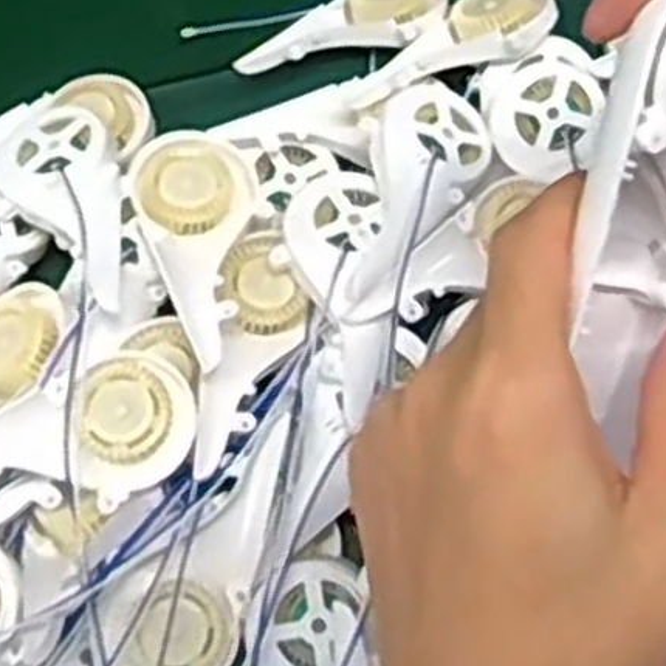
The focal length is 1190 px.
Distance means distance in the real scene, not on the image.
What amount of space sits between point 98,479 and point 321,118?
0.15 m

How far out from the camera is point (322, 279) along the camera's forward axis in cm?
40.3

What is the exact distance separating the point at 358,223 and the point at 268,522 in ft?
0.34

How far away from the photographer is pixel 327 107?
0.44 m

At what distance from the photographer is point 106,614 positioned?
397 mm

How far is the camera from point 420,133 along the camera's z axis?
0.42m

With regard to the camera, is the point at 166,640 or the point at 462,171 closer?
the point at 166,640

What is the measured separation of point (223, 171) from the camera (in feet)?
1.41

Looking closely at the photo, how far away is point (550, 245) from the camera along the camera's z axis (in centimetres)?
26.5

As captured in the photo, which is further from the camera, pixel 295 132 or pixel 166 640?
pixel 295 132

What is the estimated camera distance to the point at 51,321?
421 mm

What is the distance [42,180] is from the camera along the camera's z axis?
0.43 metres

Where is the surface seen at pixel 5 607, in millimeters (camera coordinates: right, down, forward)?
(-96, 80, 370)

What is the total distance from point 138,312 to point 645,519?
8.73 inches

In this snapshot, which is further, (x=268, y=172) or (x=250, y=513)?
(x=268, y=172)

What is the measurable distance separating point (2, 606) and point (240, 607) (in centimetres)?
7.1

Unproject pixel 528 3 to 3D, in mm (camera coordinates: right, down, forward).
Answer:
(78, -131, 458)

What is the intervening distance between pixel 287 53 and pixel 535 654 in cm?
27.5

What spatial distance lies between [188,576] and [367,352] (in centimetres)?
9.0

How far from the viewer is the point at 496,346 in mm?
254

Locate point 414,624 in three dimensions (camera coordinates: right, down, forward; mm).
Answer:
(18, 63, 269)
